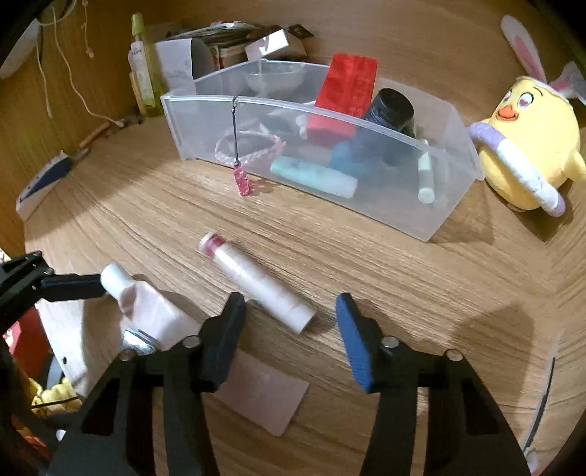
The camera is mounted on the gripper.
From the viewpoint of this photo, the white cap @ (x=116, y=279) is eleven centimetres away.
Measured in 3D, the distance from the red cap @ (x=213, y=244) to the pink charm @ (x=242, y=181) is six centimetres.
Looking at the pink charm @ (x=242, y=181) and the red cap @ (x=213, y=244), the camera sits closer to the red cap.
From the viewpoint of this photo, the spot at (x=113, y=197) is nineteen centimetres away.
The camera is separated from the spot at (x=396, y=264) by fourteen centimetres.
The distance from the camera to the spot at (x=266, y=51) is twenty-four centimetres.
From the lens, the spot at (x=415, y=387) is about five centimetres away.
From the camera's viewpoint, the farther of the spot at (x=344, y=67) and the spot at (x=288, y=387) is the spot at (x=344, y=67).
